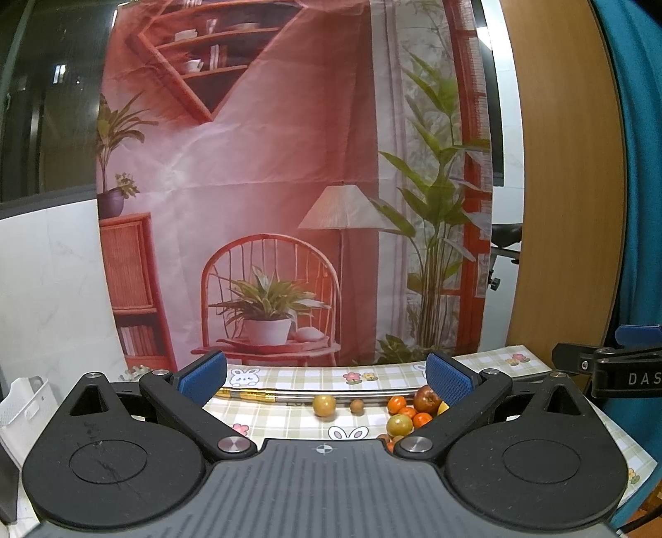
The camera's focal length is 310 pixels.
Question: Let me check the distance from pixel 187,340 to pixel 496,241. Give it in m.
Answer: Around 1.193 m.

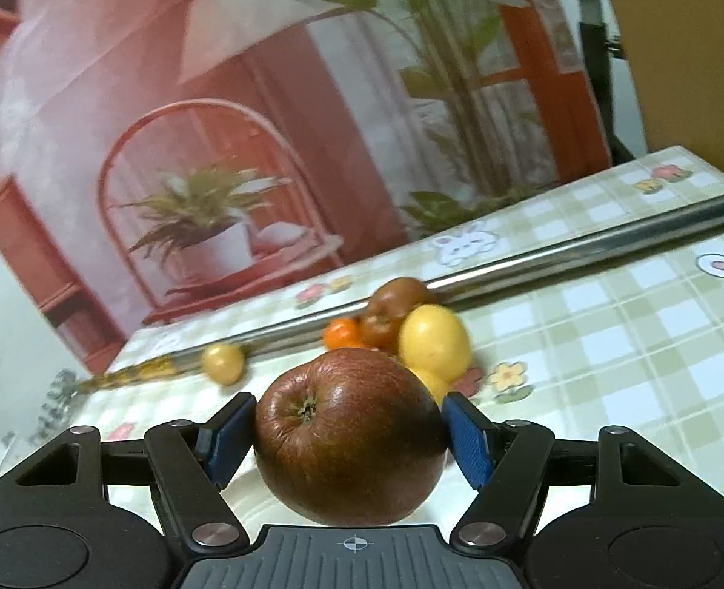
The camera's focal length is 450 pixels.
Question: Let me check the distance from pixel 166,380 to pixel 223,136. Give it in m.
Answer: Around 0.406 m.

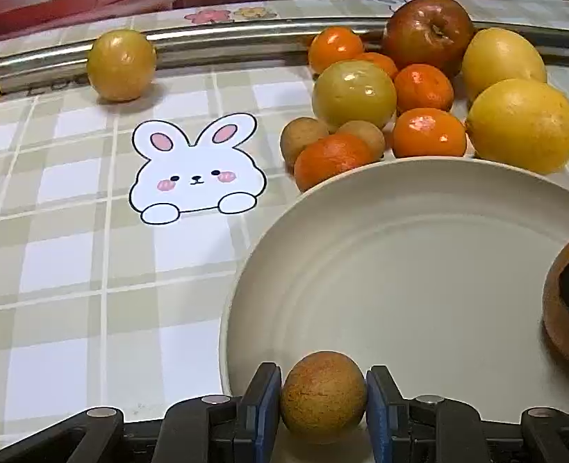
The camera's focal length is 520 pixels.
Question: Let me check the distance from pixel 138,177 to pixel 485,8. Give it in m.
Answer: Around 0.422 m.

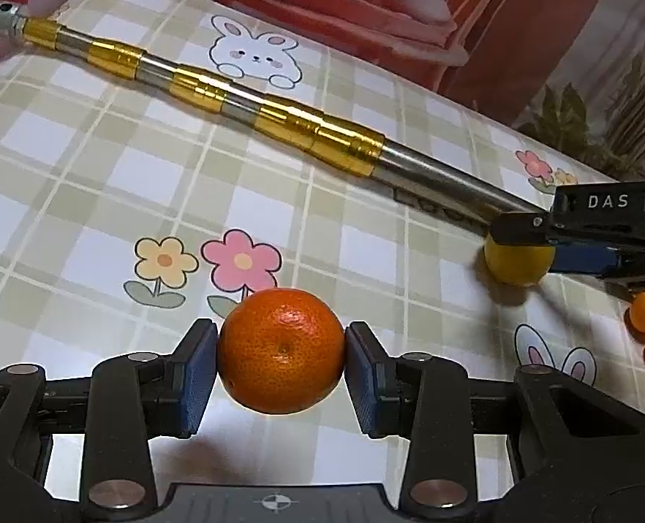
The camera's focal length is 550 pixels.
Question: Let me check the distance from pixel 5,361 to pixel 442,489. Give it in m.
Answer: Around 0.192 m.

